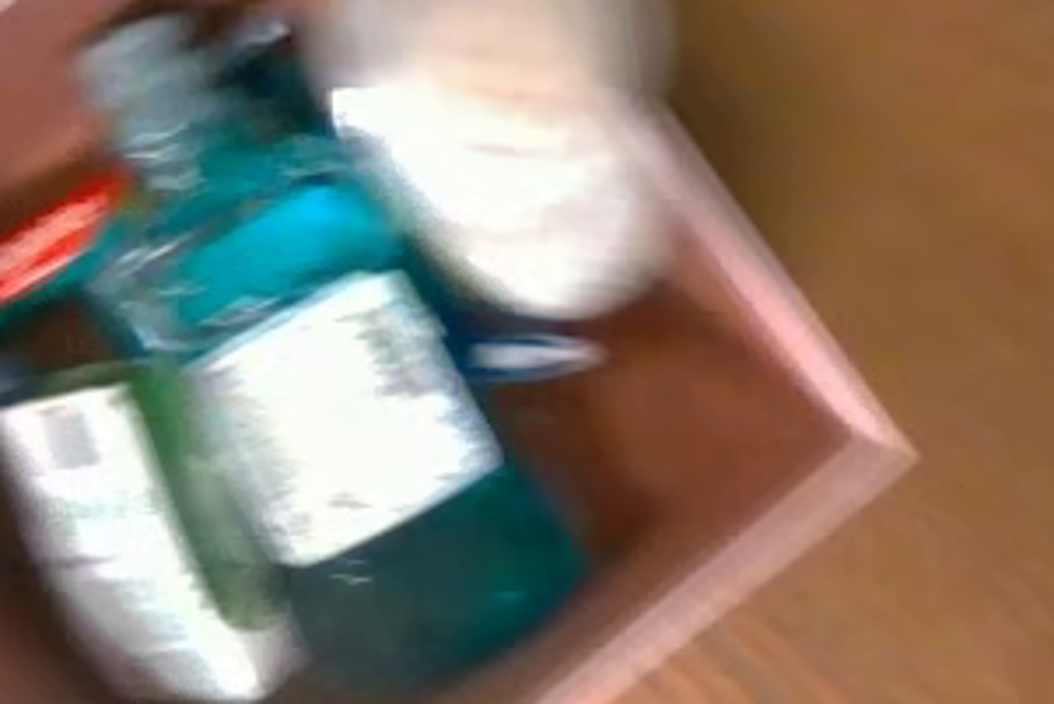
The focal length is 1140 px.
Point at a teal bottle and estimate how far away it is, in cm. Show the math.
Pixel: (253, 288)
Edge pixels: (104, 37), (487, 657)
Apparent size = sqrt((487 - 104)^2 + (657 - 37)^2) = 729 px
Real size ≈ 18.1 cm
Depth = focal length * real size / apparent size = 1140 * 18.1 / 729 = 28.3 cm
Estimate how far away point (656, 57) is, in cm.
33.1
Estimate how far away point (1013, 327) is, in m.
0.34
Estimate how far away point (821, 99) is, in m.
0.33
